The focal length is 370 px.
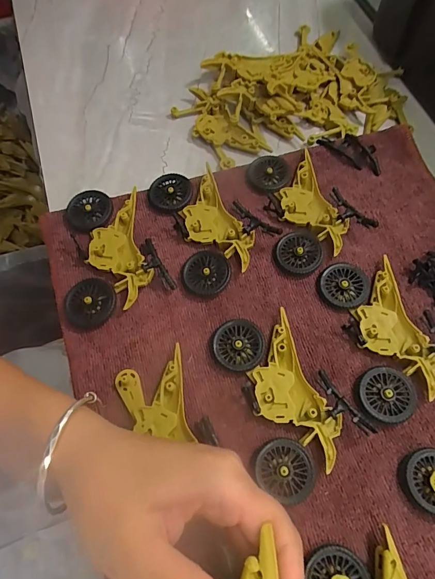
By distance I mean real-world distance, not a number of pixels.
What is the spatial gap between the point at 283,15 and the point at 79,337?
428mm

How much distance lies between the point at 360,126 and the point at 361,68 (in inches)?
2.45

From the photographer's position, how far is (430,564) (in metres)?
0.219

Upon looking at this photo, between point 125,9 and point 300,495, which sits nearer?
point 300,495

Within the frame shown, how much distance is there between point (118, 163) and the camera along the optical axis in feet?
1.121

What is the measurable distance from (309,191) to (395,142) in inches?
4.09

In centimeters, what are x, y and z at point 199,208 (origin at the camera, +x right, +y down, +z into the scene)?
(-1.5, -6.7, 31.0)

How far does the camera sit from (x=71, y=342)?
0.268 metres

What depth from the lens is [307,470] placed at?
0.231 m

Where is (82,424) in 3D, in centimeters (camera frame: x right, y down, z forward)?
(-6.7, 6.8, 18.6)

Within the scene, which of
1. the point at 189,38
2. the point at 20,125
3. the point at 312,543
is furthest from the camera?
the point at 20,125

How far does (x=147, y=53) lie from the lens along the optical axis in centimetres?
40.0

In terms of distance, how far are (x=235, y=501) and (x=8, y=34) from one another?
0.670 m

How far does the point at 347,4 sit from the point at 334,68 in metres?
0.130

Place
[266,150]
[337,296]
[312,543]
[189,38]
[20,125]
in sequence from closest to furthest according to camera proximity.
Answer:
[312,543] < [337,296] < [266,150] < [189,38] < [20,125]

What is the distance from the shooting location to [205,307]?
28.2 centimetres

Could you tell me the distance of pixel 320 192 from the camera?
0.322 metres

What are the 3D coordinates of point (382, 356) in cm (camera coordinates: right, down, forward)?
(11.8, 4.8, 26.7)

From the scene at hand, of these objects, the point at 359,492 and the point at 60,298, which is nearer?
the point at 359,492

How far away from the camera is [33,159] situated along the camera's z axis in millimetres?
636

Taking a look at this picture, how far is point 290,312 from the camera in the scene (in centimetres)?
28.2

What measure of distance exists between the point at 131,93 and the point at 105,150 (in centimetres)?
7.5

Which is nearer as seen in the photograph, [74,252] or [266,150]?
[74,252]
